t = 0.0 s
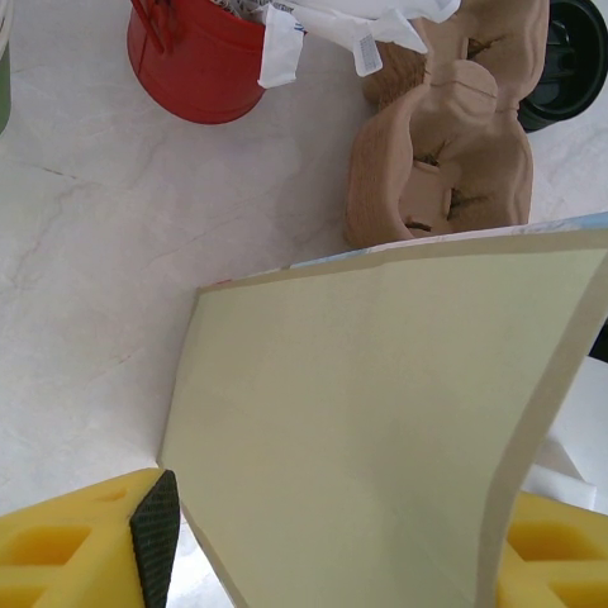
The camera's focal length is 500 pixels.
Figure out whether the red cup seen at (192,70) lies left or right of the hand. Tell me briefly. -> Left!
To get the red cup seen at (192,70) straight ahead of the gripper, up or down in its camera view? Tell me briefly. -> Up, toward the red cup seen at (192,70).
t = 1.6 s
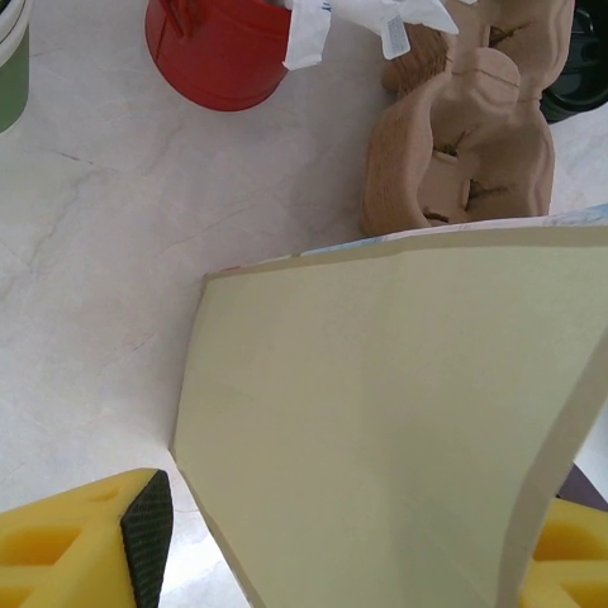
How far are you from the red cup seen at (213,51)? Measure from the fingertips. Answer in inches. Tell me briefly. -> roughly 9 inches
